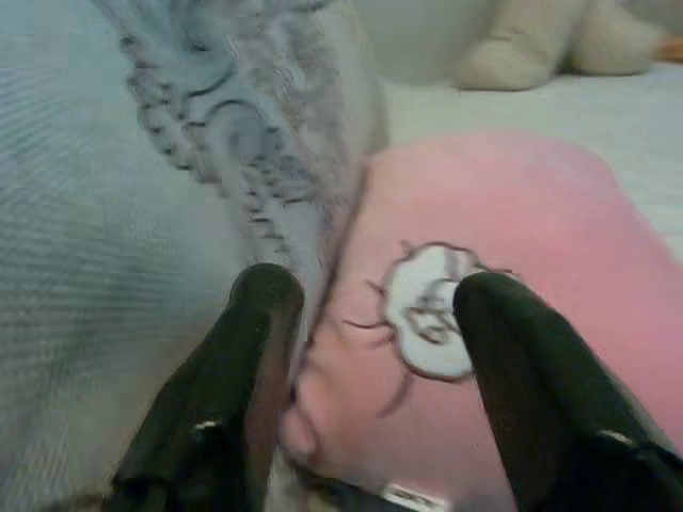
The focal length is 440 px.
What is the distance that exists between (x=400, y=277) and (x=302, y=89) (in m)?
0.122

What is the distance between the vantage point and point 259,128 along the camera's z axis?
0.186 meters

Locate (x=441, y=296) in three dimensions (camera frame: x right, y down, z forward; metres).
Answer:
(0.051, 0.020, 0.233)

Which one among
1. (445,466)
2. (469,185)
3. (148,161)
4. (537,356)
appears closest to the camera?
(537,356)

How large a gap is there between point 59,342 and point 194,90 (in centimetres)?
9.6

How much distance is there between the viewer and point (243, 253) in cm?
15.7

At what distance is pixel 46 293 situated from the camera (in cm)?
8.3

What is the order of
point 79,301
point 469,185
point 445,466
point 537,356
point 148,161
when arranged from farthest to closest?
point 469,185 > point 445,466 > point 148,161 > point 79,301 > point 537,356

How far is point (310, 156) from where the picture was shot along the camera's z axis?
242 millimetres

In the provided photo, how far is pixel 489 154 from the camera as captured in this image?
34.6 centimetres

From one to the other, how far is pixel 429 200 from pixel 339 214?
6.7cm

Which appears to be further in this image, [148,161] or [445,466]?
[445,466]

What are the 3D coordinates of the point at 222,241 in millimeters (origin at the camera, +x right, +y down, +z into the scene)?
(-41, -5, 145)

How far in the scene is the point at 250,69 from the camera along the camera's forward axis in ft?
0.611

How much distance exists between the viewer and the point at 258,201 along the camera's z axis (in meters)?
0.177

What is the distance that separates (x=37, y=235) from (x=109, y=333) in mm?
26

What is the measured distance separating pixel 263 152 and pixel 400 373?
12.0 centimetres

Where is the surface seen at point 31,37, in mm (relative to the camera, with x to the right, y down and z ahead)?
(-67, -47, 92)

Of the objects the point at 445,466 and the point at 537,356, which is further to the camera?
the point at 445,466

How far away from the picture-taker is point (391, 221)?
0.959 feet

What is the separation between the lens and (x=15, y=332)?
0.078 m

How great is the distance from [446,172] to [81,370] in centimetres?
28.9

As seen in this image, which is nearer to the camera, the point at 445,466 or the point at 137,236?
the point at 137,236
